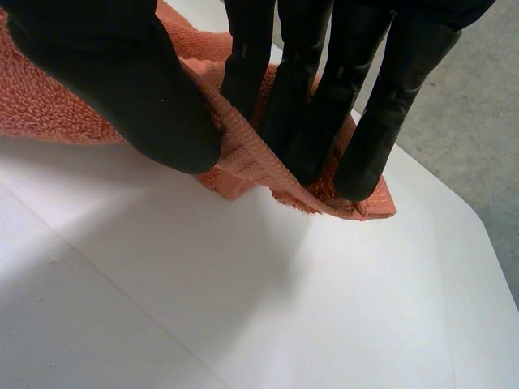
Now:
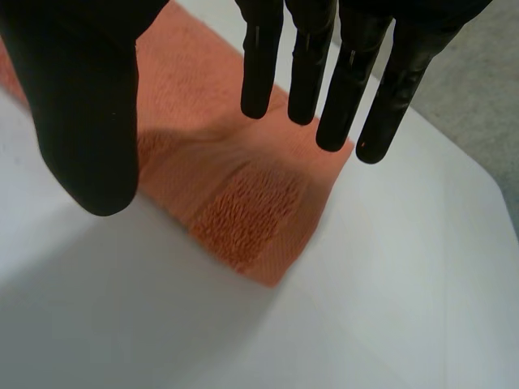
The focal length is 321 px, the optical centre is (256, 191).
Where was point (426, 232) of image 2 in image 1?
[426, 307]
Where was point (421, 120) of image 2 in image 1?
[404, 155]
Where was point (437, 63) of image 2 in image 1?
[417, 98]
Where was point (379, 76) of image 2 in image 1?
[359, 110]
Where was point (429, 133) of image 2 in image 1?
[412, 170]
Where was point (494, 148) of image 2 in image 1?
[475, 183]
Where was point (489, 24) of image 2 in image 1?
[466, 63]
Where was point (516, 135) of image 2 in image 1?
[496, 170]
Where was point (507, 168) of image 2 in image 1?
[488, 202]
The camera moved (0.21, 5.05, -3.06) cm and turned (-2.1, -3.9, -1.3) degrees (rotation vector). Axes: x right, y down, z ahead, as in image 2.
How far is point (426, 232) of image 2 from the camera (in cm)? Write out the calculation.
In image 1: (426, 307)
Lens distortion: small
With the camera's turn undone = (426, 307) rotated by (2.1, 3.9, 1.3) degrees = (450, 302)
Shift in y = 302 − 232 = 70 px
Pixels from centre = 302 − 191 = 111 px
Depth = (focal length × move down − pixels from centre × move ahead) / shift = (321 × 5.05 − 111 × (-3.06)) / 70 = (1621.05 − (-339.66)) / 70 = 1960.71 / 70 = 28.0 cm
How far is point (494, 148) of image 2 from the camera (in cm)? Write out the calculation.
In image 1: (475, 183)
Lens distortion: small
With the camera's turn undone = (475, 183) rotated by (2.1, 3.9, 1.3) degrees = (509, 176)
Shift in y = 176 − 148 = 28 px
Pixels from centre = 176 − 191 = -15 px
Depth = (focal length × move down − pixels from centre × move ahead) / shift = (321 × 5.05 − (-15) × (-3.06)) / 28 = (1621.05 − 45.9) / 28 = 1575.15 / 28 = 56.3 cm
